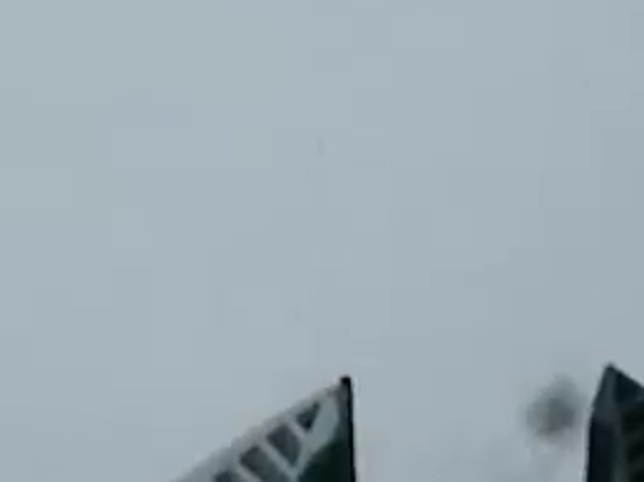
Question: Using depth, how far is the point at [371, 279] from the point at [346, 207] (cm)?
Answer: 3.0 cm

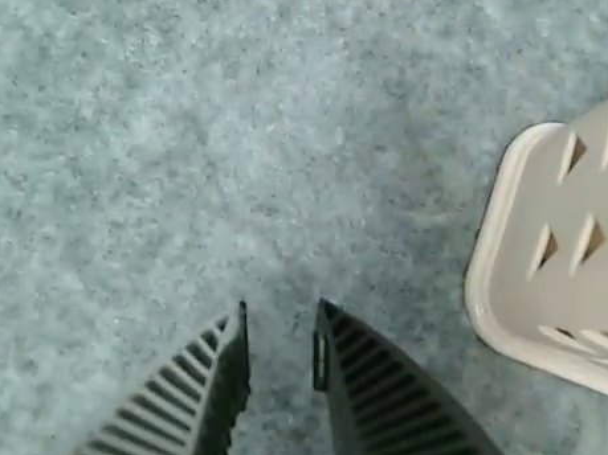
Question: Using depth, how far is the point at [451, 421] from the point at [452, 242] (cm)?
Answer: 7.1 cm

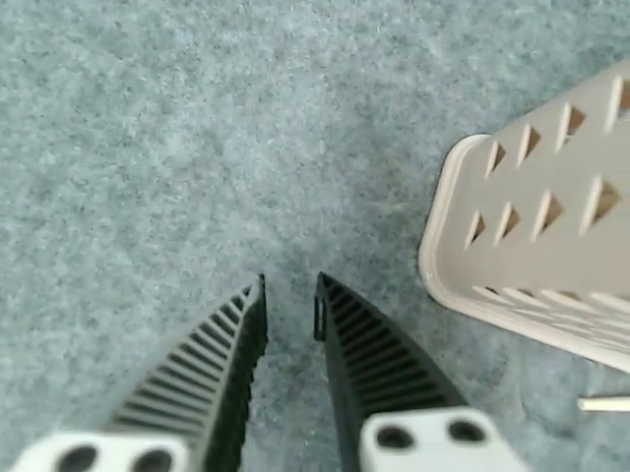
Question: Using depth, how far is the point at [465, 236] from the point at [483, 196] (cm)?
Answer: 1.4 cm

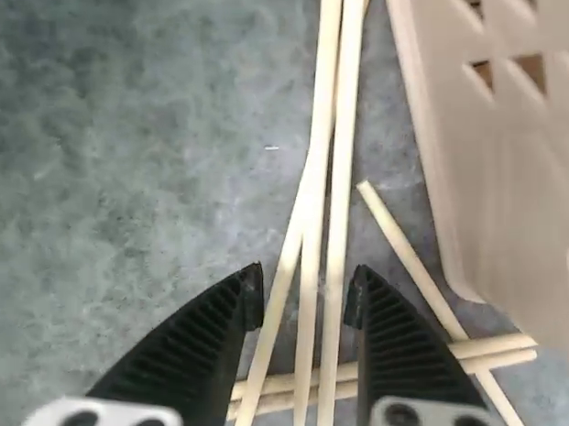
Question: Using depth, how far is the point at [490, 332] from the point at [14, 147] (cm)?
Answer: 17.6 cm

